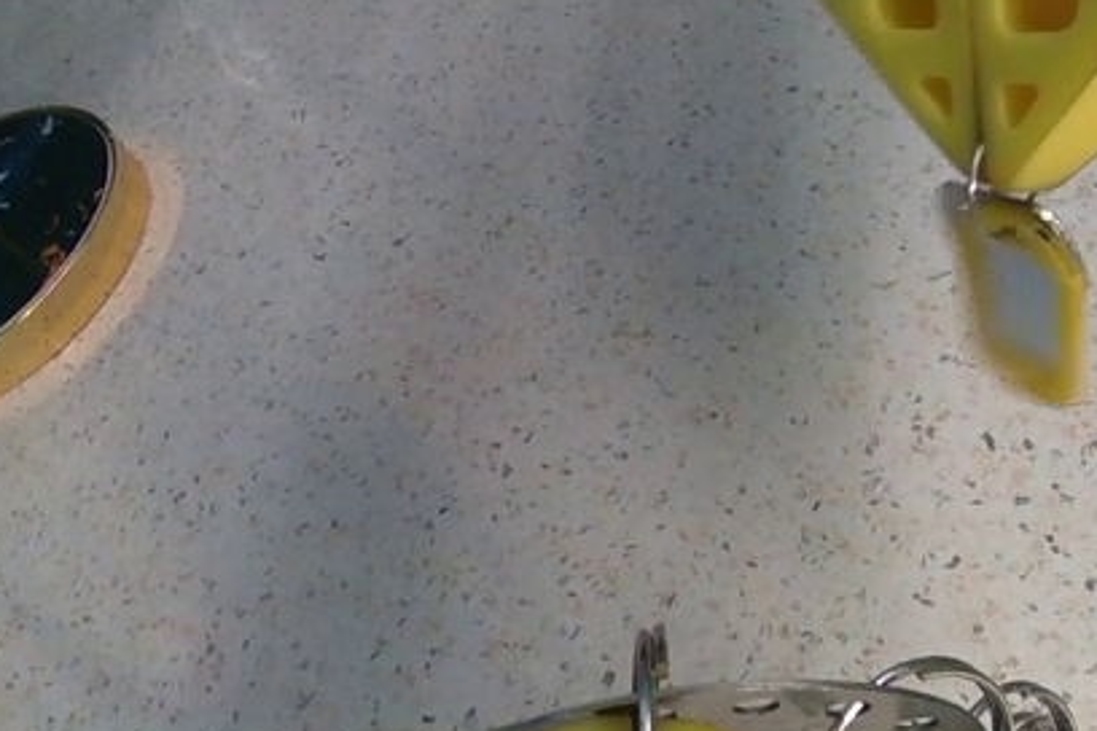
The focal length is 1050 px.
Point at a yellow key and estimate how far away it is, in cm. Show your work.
Location: (1025, 299)
Opposite edges: (971, 303), (1082, 271)
Apparent span = sqrt((1082 - 971)^2 + (303 - 271)^2) = 116 px
Physical span ≈ 1.7 cm
Distance = focal length * physical span / apparent span = 1050 * 1.7 / 116 = 15.4 cm
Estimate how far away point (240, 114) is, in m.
0.441
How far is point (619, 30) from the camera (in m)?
0.392
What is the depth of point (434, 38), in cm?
42.7
